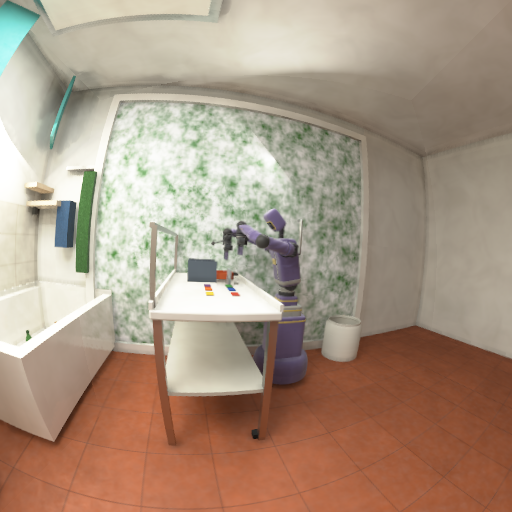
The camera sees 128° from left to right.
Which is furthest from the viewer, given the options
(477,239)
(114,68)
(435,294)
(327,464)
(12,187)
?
(435,294)

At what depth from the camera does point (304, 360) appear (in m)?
1.570

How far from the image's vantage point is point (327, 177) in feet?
6.985

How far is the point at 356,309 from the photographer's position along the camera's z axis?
2266 mm

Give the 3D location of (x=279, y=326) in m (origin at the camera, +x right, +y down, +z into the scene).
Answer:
(0.162, 0.486, 1.529)

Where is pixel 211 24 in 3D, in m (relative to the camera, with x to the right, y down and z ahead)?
(-0.312, -1.623, 1.004)

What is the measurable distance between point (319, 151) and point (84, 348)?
2579mm

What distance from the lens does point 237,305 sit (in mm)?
955

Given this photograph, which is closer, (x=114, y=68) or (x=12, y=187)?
(x=12, y=187)

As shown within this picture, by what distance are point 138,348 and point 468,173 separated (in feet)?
13.749

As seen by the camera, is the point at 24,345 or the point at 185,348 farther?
the point at 185,348

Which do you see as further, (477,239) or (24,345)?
(477,239)

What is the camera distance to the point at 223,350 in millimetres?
1296

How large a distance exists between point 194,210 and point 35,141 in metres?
1.712

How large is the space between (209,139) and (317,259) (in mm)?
1488

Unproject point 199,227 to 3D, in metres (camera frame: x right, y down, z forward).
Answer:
(-0.465, -0.235, 1.845)

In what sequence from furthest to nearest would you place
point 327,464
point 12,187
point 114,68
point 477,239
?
point 477,239 > point 114,68 > point 12,187 > point 327,464

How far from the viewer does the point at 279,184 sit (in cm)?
200.3

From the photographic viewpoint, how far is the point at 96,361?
4.058ft

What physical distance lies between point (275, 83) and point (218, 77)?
53.6 cm

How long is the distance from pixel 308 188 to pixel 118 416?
7.615 feet

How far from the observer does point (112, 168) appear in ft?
5.280

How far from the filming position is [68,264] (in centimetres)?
160.4
